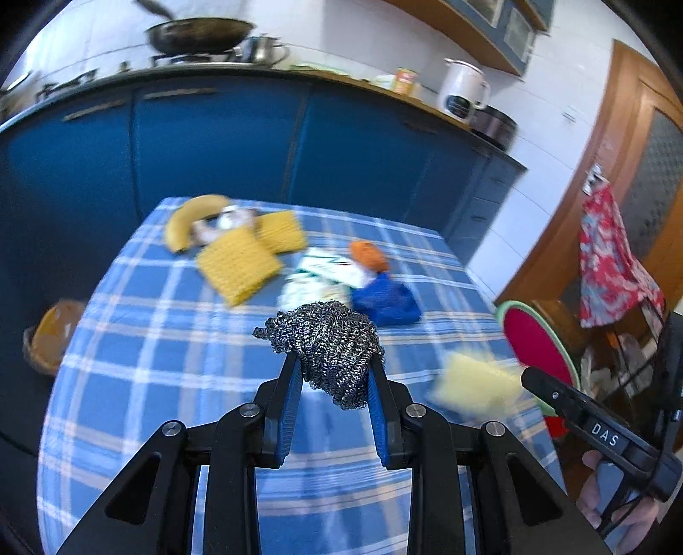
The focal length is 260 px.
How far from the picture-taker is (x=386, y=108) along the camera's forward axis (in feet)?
1.881

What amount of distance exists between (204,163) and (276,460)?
0.601m

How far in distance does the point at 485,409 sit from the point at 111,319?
0.379 metres

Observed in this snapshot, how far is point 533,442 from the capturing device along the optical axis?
0.686ft

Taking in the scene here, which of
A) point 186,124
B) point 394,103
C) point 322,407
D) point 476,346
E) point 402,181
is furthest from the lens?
point 402,181

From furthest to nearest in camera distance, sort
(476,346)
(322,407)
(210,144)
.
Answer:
(210,144) → (476,346) → (322,407)

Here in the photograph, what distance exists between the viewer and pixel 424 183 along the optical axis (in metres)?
0.844

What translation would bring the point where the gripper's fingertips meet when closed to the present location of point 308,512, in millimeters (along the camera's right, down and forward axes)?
(-19, 124, 8)

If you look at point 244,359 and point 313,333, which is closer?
point 313,333

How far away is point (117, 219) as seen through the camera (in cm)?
43.9

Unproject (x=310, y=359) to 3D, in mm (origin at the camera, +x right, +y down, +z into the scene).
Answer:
(-11, 30, 115)

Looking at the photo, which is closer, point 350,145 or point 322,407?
point 322,407

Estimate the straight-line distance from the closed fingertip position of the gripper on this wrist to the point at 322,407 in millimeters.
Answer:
100

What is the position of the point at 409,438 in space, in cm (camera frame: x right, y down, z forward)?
(2.2, 4.4, 6.8)

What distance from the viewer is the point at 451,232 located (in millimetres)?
1169

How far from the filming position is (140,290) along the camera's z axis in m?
0.236

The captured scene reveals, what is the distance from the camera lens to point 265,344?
239mm

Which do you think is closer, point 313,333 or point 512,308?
point 313,333

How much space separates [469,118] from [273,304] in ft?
3.607

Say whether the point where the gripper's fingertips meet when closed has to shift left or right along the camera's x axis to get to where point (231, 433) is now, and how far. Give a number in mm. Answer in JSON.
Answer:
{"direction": "left", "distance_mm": 29}

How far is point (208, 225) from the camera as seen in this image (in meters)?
0.346

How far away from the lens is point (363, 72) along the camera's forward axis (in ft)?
2.873

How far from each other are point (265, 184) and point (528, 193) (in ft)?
4.383

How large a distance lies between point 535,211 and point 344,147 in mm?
1143

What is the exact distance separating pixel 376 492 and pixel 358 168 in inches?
28.74

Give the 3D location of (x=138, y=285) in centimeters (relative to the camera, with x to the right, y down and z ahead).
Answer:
(-22.5, -0.7, 24.0)

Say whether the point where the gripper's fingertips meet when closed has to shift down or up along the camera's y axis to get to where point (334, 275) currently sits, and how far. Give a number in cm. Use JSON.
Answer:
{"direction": "up", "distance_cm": 5.4}
